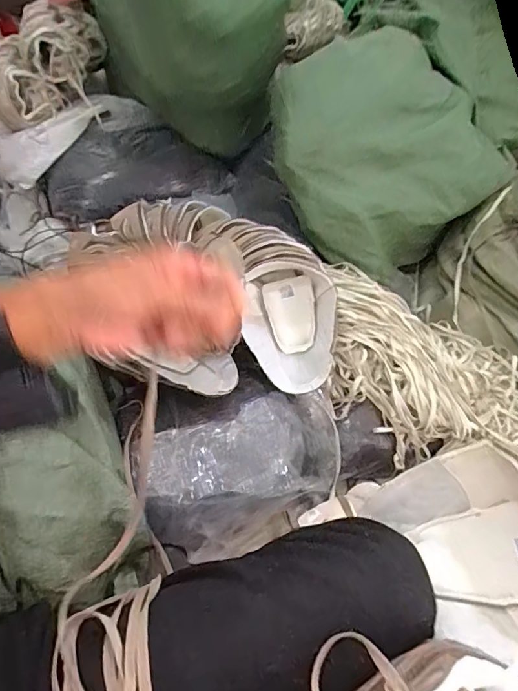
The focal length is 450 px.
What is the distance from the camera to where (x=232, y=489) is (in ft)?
2.157

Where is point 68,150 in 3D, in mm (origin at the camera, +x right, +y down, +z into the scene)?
(-510, -520, 1175)

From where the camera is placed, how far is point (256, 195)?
1213mm

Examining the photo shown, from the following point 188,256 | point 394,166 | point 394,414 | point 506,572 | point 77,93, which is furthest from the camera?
point 77,93

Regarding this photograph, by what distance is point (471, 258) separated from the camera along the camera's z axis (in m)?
0.951

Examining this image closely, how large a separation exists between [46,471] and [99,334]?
0.402m

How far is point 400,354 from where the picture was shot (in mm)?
809

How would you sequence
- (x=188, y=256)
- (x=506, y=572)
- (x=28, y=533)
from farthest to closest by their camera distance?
(x=28, y=533)
(x=506, y=572)
(x=188, y=256)

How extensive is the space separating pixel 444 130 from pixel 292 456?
2.413 ft

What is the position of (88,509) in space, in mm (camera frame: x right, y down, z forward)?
(-228, 218, 600)

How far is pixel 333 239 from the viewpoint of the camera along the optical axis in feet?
2.978

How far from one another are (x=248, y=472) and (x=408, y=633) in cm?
38.2

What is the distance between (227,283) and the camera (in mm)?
310

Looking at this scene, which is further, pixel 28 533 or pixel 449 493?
pixel 28 533

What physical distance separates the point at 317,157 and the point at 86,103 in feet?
2.056

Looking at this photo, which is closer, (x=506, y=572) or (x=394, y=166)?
(x=506, y=572)

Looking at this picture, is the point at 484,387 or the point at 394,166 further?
the point at 394,166

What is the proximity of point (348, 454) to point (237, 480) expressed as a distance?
9.08 inches

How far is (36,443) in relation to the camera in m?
0.621

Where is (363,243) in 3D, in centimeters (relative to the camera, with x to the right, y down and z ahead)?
(20.8, -20.3, 89.5)

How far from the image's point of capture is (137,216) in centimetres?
89.8

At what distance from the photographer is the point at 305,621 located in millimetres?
309

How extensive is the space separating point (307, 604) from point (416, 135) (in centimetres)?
91.7
